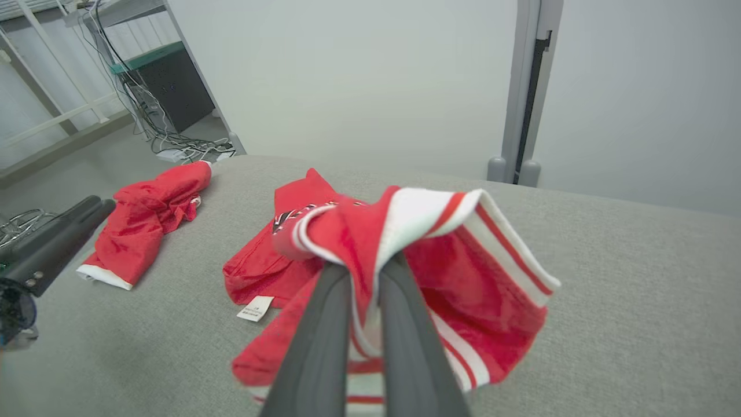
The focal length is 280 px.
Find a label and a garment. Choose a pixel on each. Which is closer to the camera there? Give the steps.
Label: at (253, 311), depth ≈ 29.1 cm
Garment: at (158, 201), depth ≈ 43.2 cm
Comparison: 29.1 < 43.2
Closer to the camera: label
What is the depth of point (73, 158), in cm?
202.7
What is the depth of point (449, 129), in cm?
67.4
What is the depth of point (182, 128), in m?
1.853
